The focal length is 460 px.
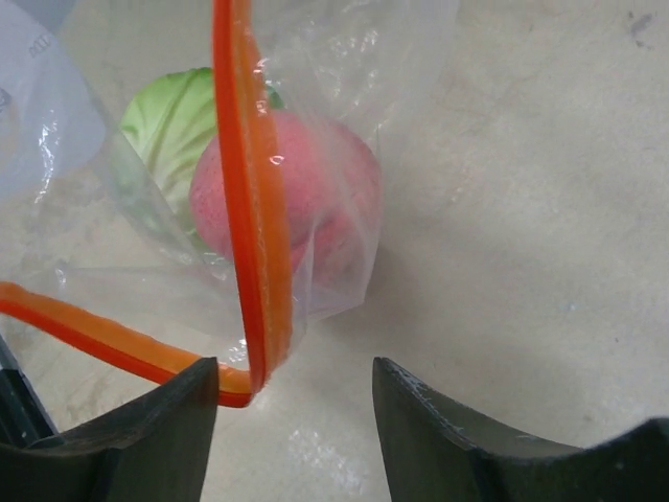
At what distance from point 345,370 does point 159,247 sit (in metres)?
0.155

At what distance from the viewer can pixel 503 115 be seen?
234 millimetres

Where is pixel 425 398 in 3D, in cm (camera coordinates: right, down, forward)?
(2.0, 3.3, 10.3)

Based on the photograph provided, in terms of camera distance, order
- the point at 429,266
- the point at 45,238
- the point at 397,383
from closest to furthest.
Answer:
the point at 397,383
the point at 429,266
the point at 45,238

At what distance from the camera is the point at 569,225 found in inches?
8.15

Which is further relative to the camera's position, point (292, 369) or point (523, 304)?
point (292, 369)

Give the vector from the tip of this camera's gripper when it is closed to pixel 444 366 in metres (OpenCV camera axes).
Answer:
(0.063, 0.015, 0.064)

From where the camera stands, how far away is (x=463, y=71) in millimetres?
249

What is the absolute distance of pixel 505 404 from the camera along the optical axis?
0.195 metres

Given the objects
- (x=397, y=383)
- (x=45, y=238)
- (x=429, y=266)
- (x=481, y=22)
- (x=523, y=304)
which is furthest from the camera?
(x=45, y=238)

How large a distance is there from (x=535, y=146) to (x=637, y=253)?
2.54 inches

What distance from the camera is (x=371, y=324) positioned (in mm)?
227

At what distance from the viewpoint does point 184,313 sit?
0.903ft

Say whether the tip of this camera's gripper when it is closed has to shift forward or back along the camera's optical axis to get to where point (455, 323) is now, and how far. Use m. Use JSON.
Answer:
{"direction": "forward", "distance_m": 0.068}

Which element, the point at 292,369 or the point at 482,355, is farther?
the point at 292,369

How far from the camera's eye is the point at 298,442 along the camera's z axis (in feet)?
0.734

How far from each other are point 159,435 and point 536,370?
0.527 feet

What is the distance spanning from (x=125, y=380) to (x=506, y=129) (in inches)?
10.43

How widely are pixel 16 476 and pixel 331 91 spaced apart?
265 millimetres

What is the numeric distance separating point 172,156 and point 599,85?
0.198 m

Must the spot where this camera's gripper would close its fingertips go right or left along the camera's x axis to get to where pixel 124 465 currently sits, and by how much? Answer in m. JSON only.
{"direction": "left", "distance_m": 0.020}

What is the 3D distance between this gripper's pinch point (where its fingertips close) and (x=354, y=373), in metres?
0.085

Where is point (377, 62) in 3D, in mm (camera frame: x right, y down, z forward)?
(25, -112, 273)

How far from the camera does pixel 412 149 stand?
0.811 feet

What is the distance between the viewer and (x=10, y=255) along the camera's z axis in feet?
1.179

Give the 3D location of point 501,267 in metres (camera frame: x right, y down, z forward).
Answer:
(0.075, 0.007, 0.212)

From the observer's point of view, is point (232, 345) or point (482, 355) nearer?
point (482, 355)
